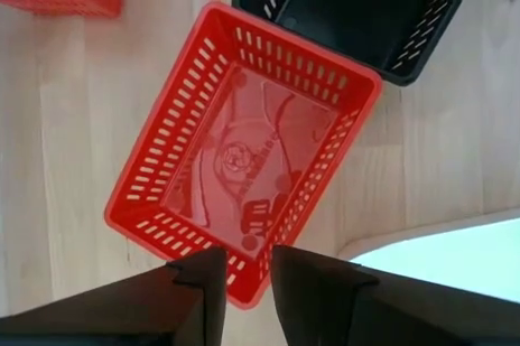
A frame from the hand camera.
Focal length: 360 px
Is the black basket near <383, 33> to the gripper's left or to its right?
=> right
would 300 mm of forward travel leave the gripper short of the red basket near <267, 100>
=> no
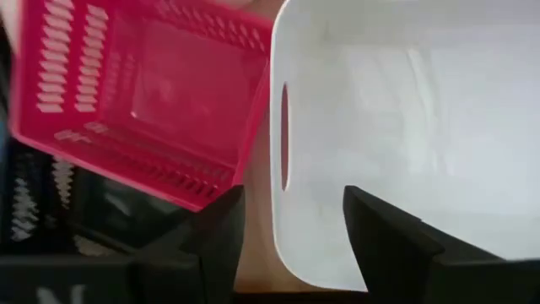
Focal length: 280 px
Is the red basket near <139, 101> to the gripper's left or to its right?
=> left
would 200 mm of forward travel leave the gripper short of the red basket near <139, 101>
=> no
